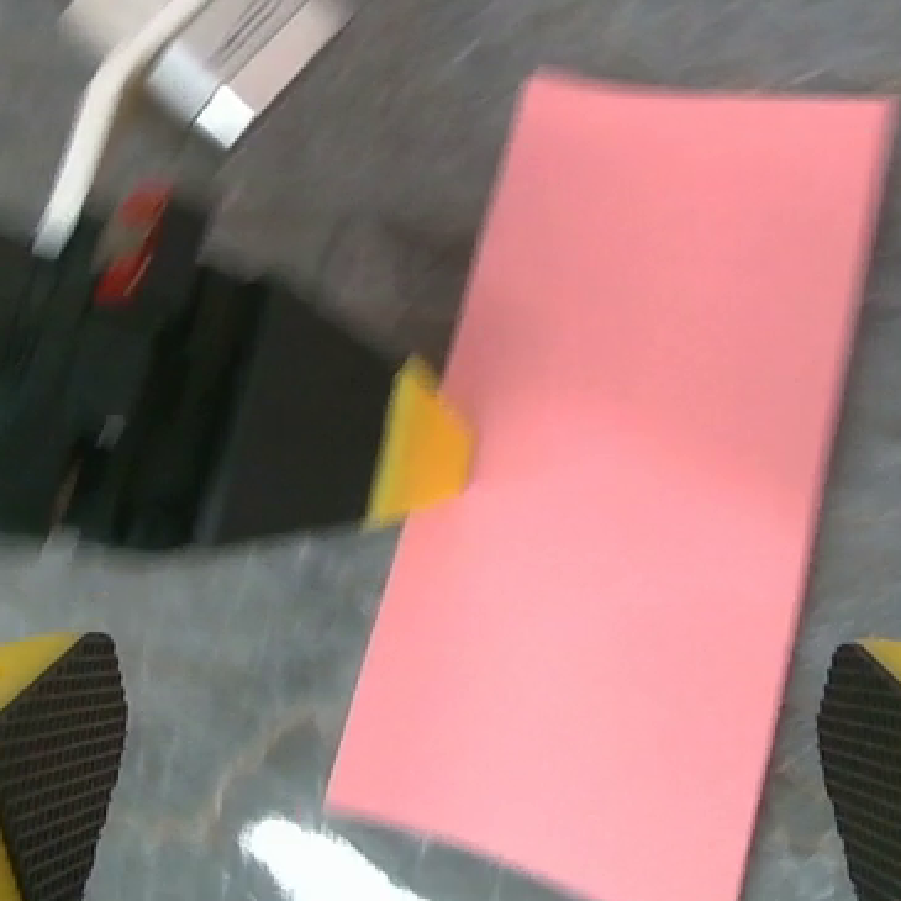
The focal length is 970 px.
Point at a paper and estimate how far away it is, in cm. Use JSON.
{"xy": [566, 709], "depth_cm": 22.4}
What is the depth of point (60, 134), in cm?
36.2
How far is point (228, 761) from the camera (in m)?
0.258
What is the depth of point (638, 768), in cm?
21.6
